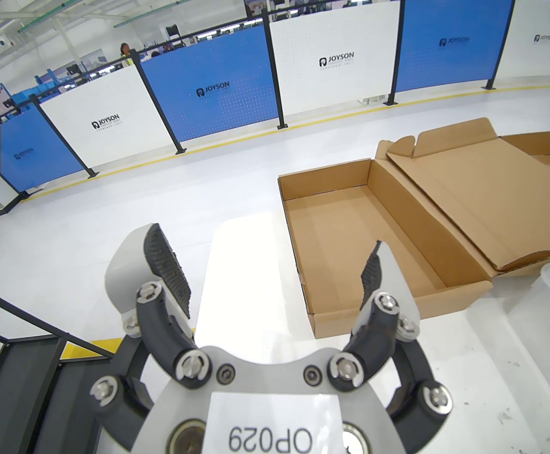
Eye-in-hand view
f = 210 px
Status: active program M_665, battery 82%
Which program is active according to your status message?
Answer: M_665
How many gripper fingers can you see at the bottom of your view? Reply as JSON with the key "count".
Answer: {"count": 2}
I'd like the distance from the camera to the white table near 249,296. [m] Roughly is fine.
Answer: 0.3 m
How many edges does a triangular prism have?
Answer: Nine edges
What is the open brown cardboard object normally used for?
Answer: Packing and storing items
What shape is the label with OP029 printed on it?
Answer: The label is rectangular.
